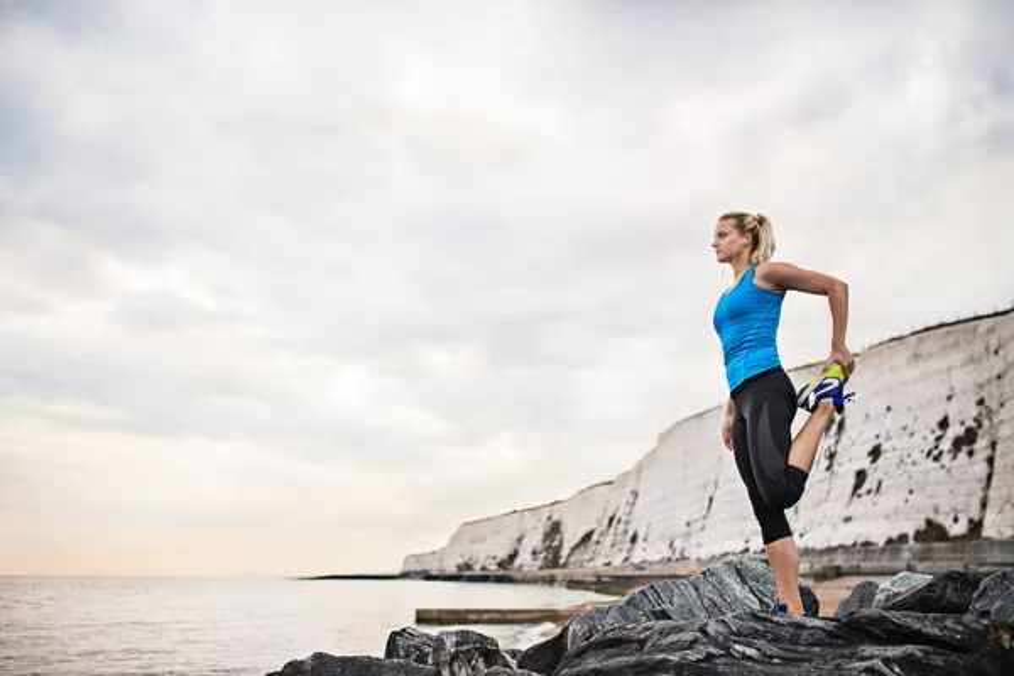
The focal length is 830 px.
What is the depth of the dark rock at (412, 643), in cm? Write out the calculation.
Edges: (386, 640), (432, 647)
Real size ≈ 32.7 cm
Size in the image = √((432 - 386)² + (647 - 640)²) = 47 px
Depth = focal length × real size / size in the image = 830 × 32.7 / 47 = 577.5 cm
